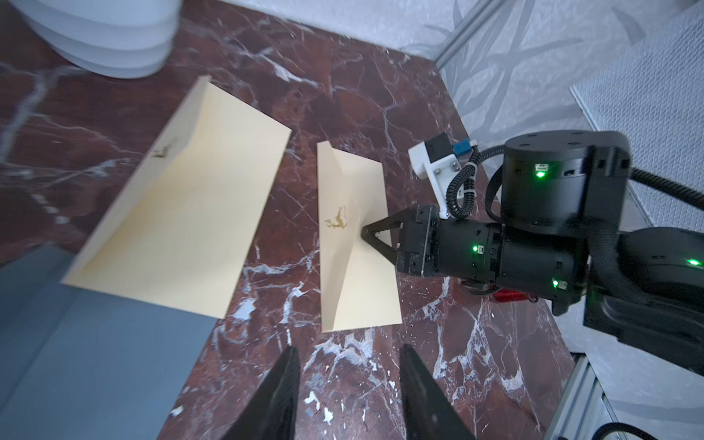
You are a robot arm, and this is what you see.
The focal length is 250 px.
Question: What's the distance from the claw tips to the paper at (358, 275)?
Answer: 0.210 m.

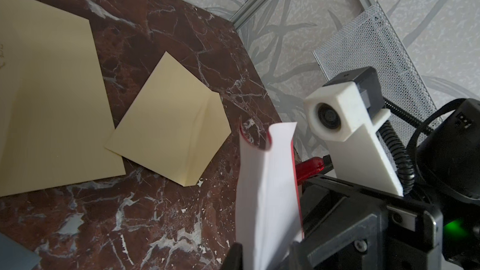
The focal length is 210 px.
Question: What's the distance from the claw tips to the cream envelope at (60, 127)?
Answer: 0.261 m.

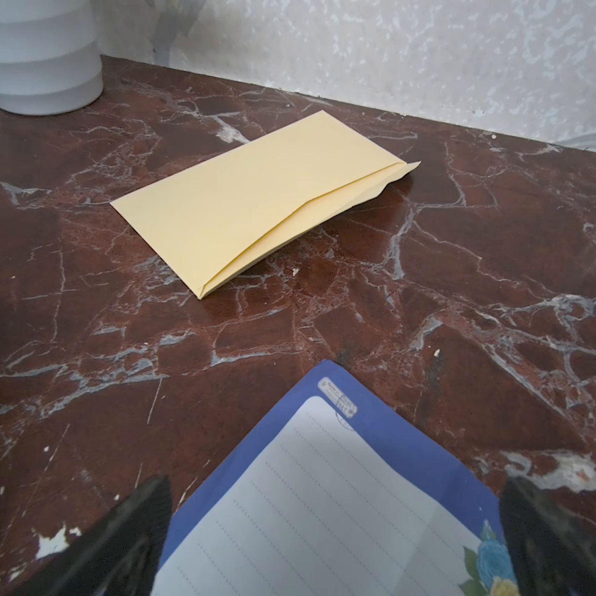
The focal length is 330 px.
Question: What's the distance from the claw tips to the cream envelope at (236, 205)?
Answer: 0.211 m.

